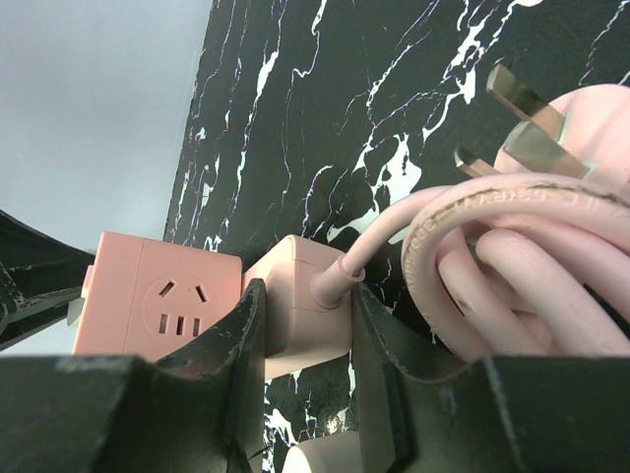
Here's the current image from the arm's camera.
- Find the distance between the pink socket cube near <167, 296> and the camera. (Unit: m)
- Around 0.155 m
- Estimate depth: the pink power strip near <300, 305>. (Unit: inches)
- Around 5.1 in
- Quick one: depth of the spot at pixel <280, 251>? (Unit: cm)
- Around 14.6 cm
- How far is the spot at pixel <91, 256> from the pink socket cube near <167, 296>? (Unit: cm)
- Around 15.9 cm
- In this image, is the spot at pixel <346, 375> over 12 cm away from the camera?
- Yes
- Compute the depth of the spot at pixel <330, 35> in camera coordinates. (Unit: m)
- Around 0.174 m
